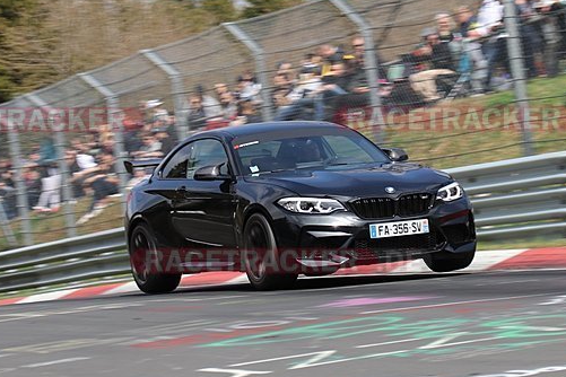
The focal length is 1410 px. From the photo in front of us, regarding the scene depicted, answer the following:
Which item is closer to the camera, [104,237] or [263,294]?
[263,294]

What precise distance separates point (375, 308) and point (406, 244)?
6.19 feet

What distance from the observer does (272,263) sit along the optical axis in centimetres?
1110

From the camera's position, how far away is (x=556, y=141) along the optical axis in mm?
13837

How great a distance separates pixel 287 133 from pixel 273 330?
410cm

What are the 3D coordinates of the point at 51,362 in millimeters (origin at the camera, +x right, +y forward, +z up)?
(-1280, 7814, -964)

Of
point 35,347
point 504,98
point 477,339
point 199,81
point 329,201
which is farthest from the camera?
point 199,81

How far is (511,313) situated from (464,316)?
26cm

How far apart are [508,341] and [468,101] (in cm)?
698

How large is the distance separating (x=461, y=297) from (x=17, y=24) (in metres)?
36.1

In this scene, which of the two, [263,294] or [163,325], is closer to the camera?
[163,325]

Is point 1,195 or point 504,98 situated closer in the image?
point 504,98

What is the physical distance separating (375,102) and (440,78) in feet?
3.19

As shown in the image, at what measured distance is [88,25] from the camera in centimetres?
4175

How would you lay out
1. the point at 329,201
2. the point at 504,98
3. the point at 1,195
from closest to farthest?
the point at 329,201 < the point at 504,98 < the point at 1,195

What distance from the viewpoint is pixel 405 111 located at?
14.2 meters

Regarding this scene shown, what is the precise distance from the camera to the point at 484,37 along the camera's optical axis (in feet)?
43.9

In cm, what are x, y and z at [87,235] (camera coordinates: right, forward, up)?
(-242, 1745, -58)

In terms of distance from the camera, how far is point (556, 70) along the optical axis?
12.8 metres

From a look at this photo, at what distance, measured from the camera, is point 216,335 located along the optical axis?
8.38 metres

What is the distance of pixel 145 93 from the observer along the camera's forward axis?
17275mm

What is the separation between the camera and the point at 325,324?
27.2 ft

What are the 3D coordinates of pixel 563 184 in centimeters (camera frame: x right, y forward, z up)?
(260, 1308, 4)
